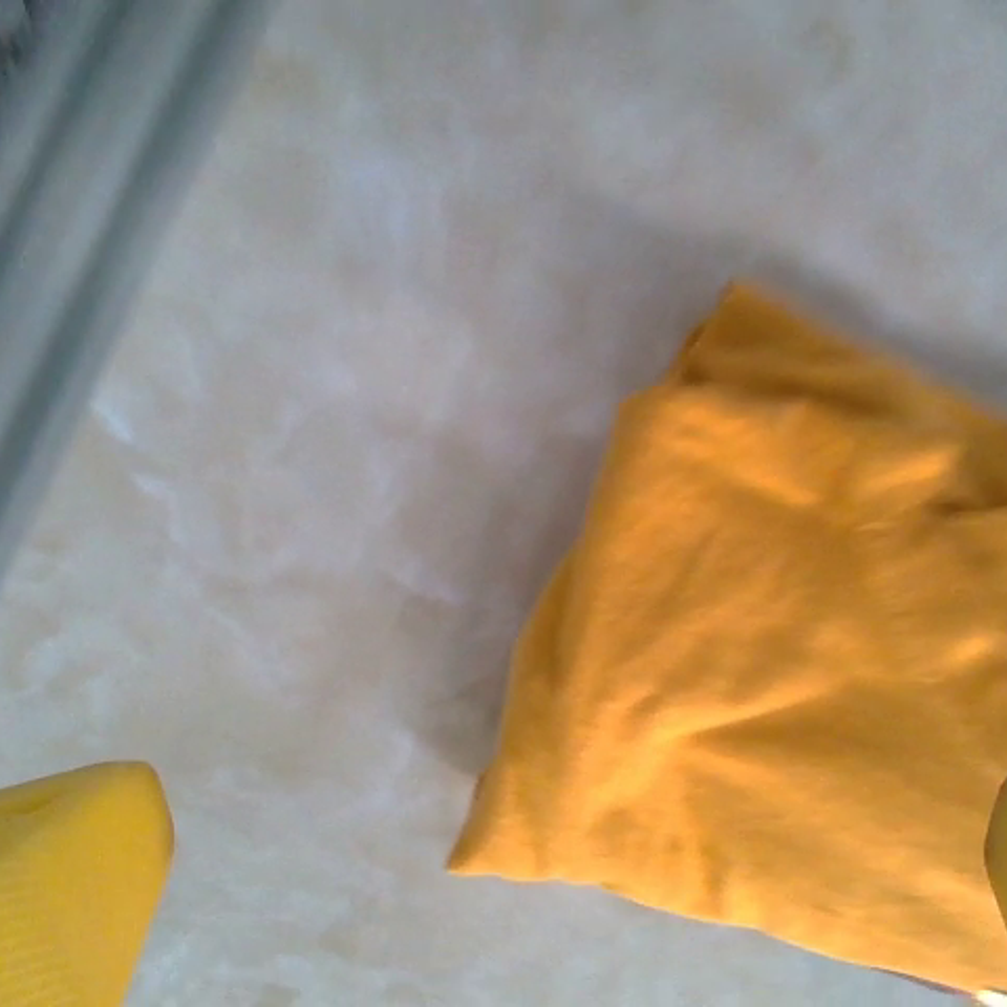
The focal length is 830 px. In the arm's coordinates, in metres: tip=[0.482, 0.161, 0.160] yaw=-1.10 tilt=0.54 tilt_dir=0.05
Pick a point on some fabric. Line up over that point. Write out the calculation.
Fabric: at (852, 596)
Spot straight below the gripper: (454, 647)
Offset right in the picture: about 0.093 m
Offset up in the picture: about 0.017 m
Picture right, in the arm's axes = (cos(yaw), sin(yaw)) = (cos(-1.10), sin(-1.10)) = (0.454, -0.891)
Picture up, in the arm's axes = (-sin(yaw), cos(yaw)) = (0.891, 0.454)
Move = offset right * picture right + offset up * picture up = 0.093 * (0.454, -0.891) + 0.017 * (0.891, 0.454) = (0.057, -0.075) m
Target = tip + move = (0.482, 0.161) + (0.057, -0.075) = (0.539, 0.086) m
Distance to move = sqrt(0.057^2 + (-0.075)^2) = 0.094 m
Already lined up (within 0.02 m)? 0.094 >= 0.02, so no
